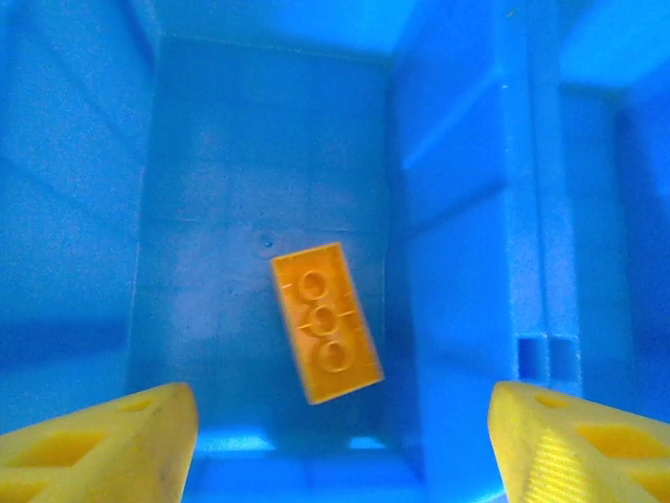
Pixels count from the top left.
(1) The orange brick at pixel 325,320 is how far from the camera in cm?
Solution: 18.8
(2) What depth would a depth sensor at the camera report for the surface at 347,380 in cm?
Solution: 18.5
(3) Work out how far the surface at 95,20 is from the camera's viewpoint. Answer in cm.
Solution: 14.2
